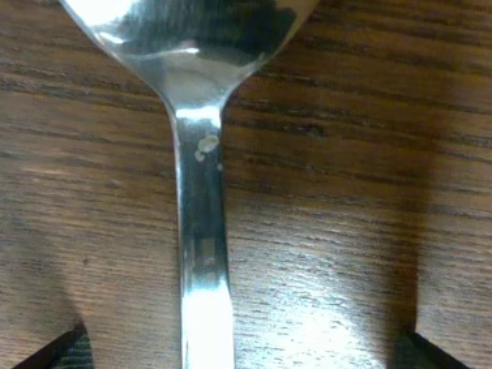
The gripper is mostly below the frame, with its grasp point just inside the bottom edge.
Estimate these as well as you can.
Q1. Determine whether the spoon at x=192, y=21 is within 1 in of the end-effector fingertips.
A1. No

